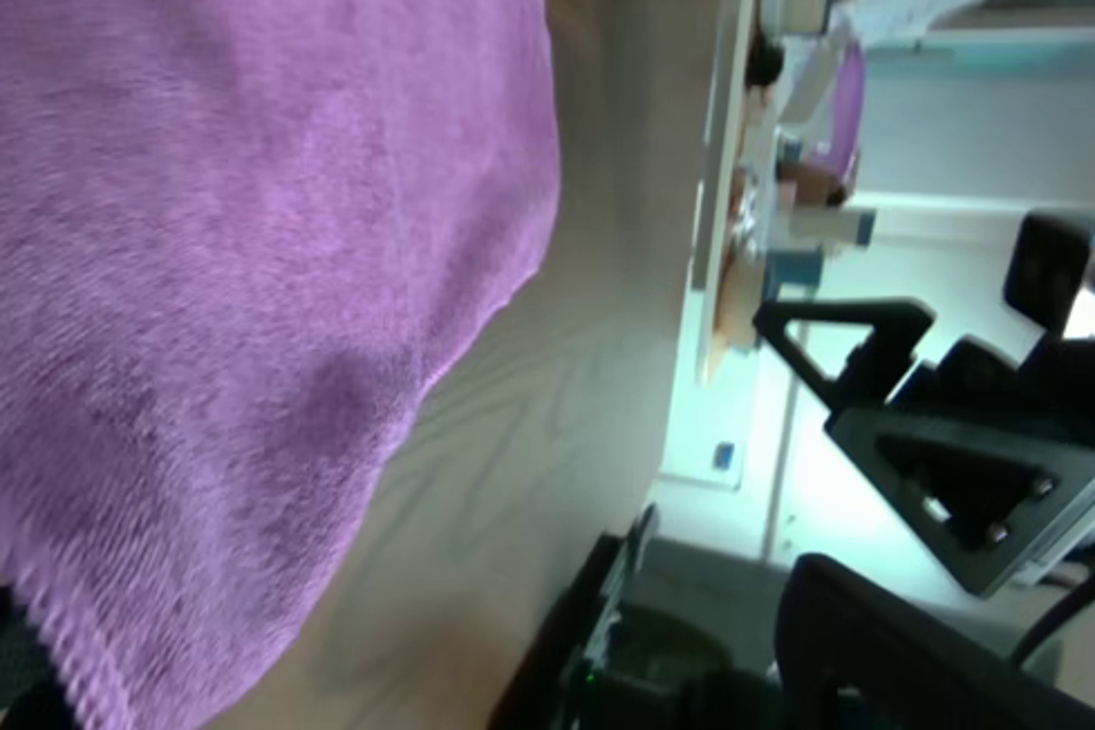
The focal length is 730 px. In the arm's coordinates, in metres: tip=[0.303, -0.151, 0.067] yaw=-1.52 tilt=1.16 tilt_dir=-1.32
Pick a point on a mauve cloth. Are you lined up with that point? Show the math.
Mauve cloth: at (142, 157)
Spot straight below the gripper: (82, 482)
Error right in the image: about 0.027 m
Error up in the image: about 0.052 m
Image right, in the arm's axes = (cos(yaw), sin(yaw)) = (cos(-1.52), sin(-1.52)) = (0.051, -0.999)
Image up, in the arm's axes = (-sin(yaw), cos(yaw)) = (0.999, 0.051)
Move = error right * image right + error up * image up = 0.027 * (0.051, -0.999) + 0.052 * (0.999, 0.051) = (0.053, -0.024) m
Target = tip + move = (0.303, -0.151) + (0.053, -0.024) = (0.356, -0.175) m
Length of the move = sqrt(0.053^2 + (-0.024)^2) = 0.058 m
Lined up (within 0.02 m)? 0.058 >= 0.02, so no
